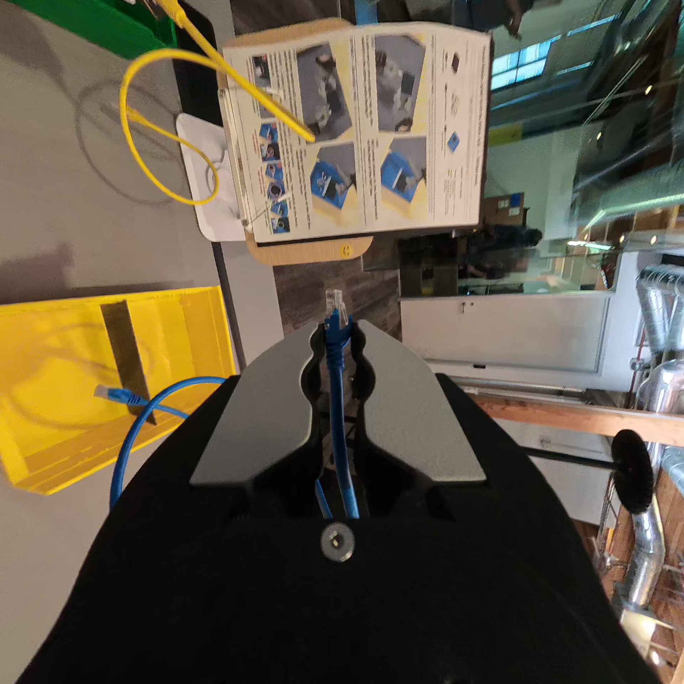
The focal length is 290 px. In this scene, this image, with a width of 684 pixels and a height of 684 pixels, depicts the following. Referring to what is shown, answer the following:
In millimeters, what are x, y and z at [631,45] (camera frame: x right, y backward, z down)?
(3856, -3822, -3950)

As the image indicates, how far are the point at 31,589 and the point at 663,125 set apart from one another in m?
6.142

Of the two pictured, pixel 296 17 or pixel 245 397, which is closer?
pixel 245 397

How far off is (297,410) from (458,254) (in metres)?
4.252

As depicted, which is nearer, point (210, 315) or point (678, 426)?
point (210, 315)

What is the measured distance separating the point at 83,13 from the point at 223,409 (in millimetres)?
586

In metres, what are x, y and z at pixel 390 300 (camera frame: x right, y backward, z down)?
(0.656, -3.902, -0.564)

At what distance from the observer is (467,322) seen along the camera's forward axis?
3.964 m

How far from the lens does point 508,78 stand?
474.7 centimetres

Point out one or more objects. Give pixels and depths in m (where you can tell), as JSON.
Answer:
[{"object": "yellow cord", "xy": [138, 119]}, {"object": "green bin", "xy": [92, 26], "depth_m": 0.381}, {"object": "blue ethernet cord", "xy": [335, 370]}]

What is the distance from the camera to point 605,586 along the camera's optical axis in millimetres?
4021

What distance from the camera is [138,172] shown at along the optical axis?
47.8cm

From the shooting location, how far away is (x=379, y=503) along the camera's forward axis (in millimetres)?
1172

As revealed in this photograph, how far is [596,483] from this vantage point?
4.412 m

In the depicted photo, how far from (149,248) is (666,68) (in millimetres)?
5961

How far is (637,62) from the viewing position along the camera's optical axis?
376.8 centimetres

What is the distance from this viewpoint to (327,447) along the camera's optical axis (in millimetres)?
2516

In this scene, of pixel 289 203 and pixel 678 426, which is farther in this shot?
pixel 678 426
